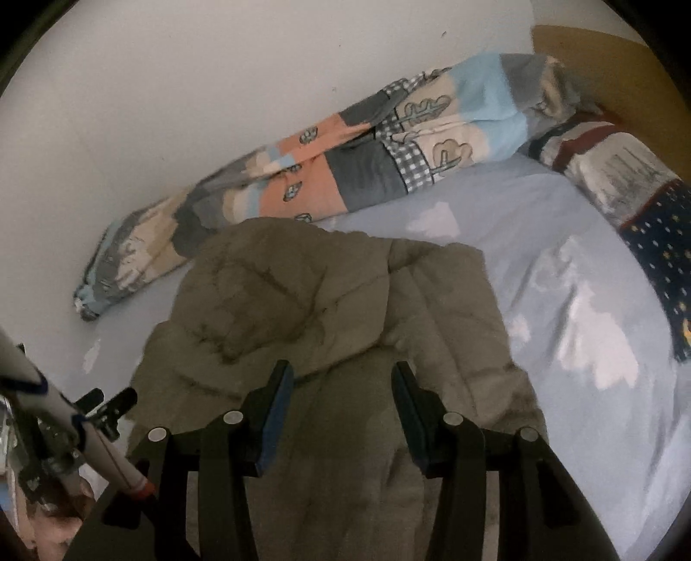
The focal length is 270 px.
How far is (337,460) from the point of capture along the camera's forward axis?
17.3cm

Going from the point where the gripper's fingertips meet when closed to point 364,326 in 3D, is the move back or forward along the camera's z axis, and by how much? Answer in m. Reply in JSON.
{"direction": "forward", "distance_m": 0.104}

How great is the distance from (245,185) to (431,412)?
22.85 inches

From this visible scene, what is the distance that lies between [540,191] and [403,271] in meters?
0.361

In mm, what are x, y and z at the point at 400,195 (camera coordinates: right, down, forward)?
(109, -192, 466)

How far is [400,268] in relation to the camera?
0.289 meters

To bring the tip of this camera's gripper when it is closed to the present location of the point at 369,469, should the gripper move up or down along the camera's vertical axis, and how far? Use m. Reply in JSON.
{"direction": "down", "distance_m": 0.089}

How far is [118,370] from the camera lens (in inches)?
17.32

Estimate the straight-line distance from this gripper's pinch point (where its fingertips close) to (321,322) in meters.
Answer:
0.106

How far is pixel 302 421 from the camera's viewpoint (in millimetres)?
194

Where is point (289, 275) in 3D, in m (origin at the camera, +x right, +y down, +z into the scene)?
(-0.052, -0.022, 0.259)

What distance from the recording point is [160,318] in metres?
0.500

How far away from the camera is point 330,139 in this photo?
513 mm

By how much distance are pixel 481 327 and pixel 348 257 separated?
0.477 feet

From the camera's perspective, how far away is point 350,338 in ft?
0.739

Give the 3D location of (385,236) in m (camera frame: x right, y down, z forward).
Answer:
(0.071, -0.100, 0.423)

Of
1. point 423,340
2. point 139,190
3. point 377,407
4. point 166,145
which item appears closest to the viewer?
point 377,407

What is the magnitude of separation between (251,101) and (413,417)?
101.1cm

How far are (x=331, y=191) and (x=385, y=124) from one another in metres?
0.215

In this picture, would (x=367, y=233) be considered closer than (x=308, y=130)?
Yes

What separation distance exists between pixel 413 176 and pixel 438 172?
0.174ft

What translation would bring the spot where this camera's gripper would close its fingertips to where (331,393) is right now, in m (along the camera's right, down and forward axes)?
(-0.009, 0.038, 0.071)

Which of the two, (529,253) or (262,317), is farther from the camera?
(529,253)

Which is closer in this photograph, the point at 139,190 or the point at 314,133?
the point at 314,133

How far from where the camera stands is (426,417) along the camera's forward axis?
0.073m

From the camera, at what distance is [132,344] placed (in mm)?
484

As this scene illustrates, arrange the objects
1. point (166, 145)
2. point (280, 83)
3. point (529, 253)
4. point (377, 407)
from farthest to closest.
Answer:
point (166, 145) → point (280, 83) → point (529, 253) → point (377, 407)
